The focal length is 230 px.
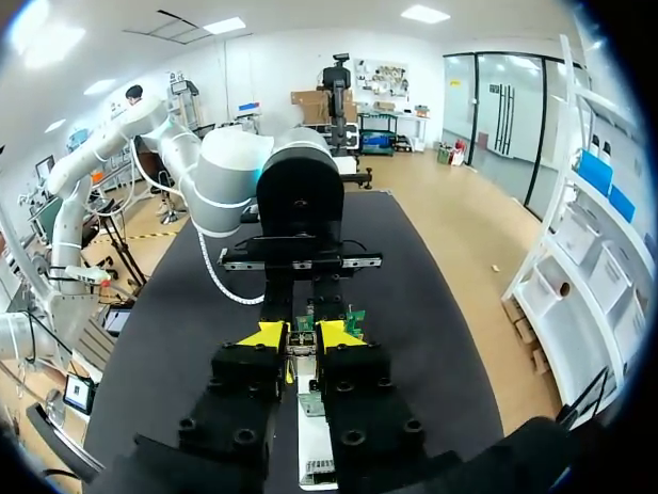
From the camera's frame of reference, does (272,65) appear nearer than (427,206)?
No

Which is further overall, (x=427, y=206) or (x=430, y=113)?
(x=430, y=113)

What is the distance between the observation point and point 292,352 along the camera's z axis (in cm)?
11.2

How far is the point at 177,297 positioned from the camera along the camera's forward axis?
1.285 ft

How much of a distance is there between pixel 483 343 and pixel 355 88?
390.9 centimetres

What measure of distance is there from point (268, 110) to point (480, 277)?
3.607m

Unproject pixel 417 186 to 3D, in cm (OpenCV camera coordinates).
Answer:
(108.2, -72.7, 252.0)

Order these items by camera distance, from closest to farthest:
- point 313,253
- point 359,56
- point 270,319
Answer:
1. point 270,319
2. point 313,253
3. point 359,56

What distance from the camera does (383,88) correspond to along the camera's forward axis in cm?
315.5

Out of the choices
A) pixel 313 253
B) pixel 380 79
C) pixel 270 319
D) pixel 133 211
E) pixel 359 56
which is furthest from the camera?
pixel 380 79

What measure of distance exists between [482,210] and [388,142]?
211.4cm

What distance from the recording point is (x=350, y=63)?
283.2 cm

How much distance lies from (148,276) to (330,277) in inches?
78.93

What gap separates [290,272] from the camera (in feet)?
0.594

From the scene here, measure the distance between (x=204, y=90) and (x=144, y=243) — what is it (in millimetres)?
2706

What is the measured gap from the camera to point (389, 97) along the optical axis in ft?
10.742

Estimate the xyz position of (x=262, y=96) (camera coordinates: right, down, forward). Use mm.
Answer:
(-1006, -2406, 2899)

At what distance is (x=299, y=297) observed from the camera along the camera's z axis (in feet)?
1.329

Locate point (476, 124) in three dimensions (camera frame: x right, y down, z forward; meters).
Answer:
(2.675, -2.135, 2.931)

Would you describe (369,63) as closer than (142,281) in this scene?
No

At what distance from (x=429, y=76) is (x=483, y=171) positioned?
2008mm

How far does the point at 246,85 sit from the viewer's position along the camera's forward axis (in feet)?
8.992

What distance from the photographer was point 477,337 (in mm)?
1010
